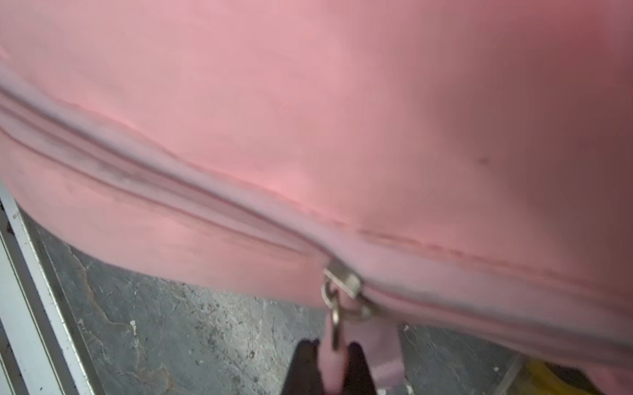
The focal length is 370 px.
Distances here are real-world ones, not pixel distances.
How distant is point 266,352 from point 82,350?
0.121 m

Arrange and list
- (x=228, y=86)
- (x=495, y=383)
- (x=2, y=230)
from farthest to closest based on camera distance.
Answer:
(x=2, y=230), (x=495, y=383), (x=228, y=86)

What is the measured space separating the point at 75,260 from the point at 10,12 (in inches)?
9.10

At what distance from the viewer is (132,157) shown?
2.63 inches

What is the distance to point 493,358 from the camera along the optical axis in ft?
0.730

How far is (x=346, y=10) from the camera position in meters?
0.054

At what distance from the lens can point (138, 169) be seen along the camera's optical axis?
2.66 inches

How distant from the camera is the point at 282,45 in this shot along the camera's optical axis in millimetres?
57

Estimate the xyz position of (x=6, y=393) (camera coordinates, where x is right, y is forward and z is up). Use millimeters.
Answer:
(-201, 264, -117)

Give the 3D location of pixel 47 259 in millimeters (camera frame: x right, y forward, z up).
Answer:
(-180, 262, -38)

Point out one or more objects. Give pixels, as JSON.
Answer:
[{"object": "zip slider", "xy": [341, 282]}]

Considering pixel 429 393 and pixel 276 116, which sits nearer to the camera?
pixel 276 116

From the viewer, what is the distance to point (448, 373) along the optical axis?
22.6 centimetres

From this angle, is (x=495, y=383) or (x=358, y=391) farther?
(x=495, y=383)

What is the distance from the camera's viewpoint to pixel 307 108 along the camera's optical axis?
5.9cm

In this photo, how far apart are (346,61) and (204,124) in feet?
0.085

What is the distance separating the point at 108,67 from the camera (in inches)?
2.50

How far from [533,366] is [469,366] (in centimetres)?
3.5
